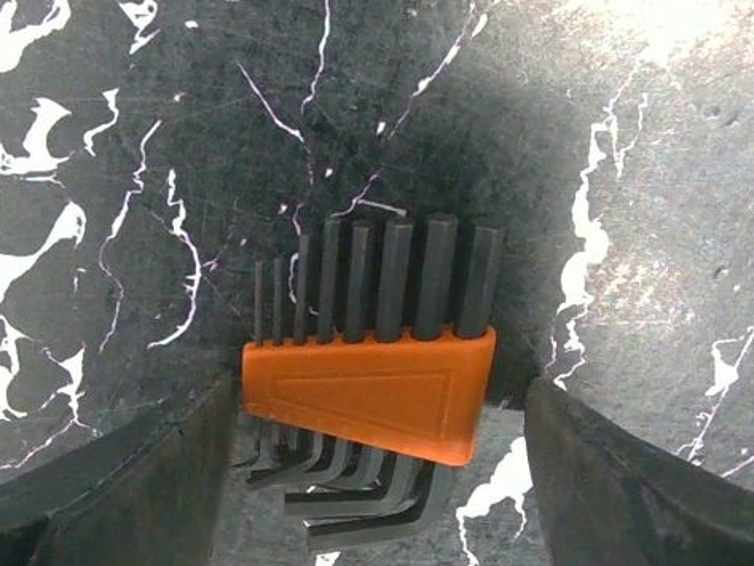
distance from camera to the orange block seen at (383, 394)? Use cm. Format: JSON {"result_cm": 13.8}
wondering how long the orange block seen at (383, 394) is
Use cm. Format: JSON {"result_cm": 4.9}
